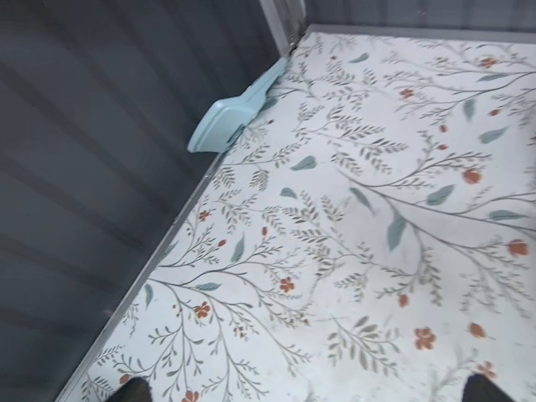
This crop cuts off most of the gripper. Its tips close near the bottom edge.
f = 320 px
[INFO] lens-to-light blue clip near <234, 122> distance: 0.40 m
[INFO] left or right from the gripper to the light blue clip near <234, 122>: left
